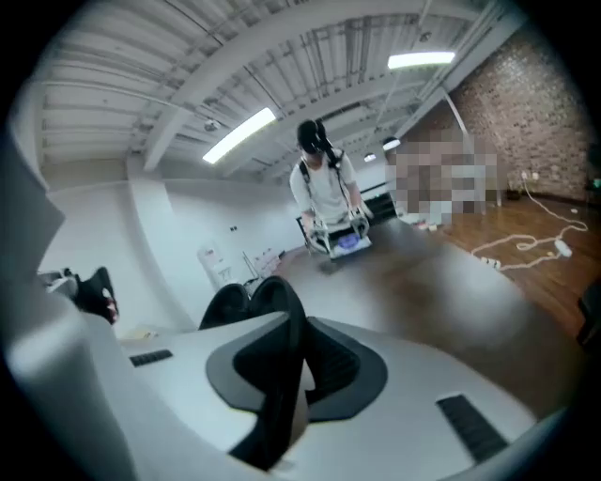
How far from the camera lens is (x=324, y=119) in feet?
8.16

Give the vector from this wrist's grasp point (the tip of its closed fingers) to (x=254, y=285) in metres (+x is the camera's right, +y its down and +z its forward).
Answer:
(-0.846, 0.849, 2.500)

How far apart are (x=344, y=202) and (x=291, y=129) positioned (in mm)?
2446

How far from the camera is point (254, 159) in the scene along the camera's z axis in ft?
11.82

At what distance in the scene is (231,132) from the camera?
1.49 metres

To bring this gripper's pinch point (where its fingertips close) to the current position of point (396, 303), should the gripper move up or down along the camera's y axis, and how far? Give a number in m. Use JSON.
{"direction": "down", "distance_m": 0.111}

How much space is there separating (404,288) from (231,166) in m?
3.72

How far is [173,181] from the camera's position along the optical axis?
78.25 inches

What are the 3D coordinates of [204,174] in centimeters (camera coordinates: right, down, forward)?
(-207.3, -140.9, 261.0)

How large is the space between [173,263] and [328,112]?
371.1 centimetres

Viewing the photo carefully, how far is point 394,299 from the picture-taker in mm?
313

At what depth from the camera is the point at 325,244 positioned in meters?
0.67

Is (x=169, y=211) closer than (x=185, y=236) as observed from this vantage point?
Yes

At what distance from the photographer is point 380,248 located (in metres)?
0.61

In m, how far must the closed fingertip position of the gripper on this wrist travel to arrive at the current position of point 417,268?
0.46

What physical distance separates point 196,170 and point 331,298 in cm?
343.8

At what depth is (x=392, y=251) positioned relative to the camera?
537mm

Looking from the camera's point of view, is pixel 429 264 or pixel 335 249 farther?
pixel 335 249

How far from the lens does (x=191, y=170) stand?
231.3cm

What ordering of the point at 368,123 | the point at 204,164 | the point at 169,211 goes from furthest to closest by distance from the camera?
the point at 368,123 → the point at 204,164 → the point at 169,211

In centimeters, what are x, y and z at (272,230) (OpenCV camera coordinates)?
(-84.3, -25.6, 449.6)

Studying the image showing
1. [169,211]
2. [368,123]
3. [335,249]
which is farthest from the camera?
[368,123]

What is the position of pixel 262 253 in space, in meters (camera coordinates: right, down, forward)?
(-0.988, 0.395, 3.748)

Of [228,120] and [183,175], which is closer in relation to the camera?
[228,120]

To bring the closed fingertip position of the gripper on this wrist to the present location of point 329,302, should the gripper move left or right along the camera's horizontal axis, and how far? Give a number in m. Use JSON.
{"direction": "right", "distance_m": 0.104}

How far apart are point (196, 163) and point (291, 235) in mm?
3916

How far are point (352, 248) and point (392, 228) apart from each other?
1.015 ft
